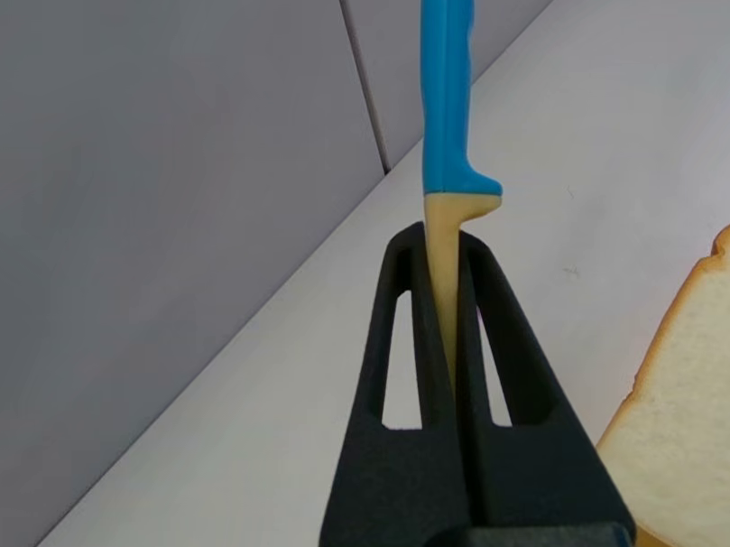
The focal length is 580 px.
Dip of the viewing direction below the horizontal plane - 50°
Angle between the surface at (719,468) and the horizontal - 1°
